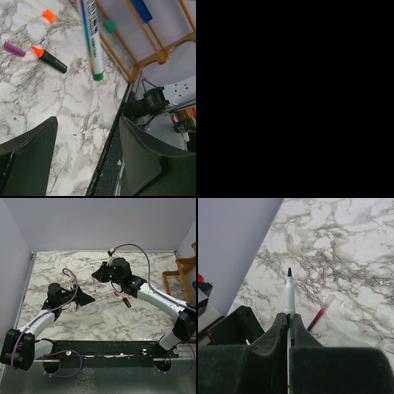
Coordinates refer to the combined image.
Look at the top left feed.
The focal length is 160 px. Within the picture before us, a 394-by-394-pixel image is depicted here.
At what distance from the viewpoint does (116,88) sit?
595 mm

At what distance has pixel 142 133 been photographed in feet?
0.332

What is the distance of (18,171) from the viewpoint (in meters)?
0.073

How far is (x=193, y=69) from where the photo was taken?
745 mm

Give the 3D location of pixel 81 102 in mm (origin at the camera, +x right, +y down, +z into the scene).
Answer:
(-44, 12, 425)

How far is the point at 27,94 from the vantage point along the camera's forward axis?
12.41 inches

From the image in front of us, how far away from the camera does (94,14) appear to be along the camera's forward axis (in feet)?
0.318

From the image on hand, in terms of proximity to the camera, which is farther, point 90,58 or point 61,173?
point 61,173

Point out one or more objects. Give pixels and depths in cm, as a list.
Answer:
- orange cap [49, 15]: 44.0 cm
- magenta cap [14, 49]: 32.0 cm
- black marker [52, 62]: 38.1 cm

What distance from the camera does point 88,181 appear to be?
348 millimetres

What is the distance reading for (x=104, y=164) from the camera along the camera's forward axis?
1.329 feet

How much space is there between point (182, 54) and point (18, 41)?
2.219 feet

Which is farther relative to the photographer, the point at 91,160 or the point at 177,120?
the point at 177,120

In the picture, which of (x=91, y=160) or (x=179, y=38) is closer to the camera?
(x=91, y=160)

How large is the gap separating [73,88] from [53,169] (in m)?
0.201

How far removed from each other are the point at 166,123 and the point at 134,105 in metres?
0.373

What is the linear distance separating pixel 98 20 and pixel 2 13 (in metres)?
0.430

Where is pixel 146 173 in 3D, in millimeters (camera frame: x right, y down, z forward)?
(21, 33, 70)
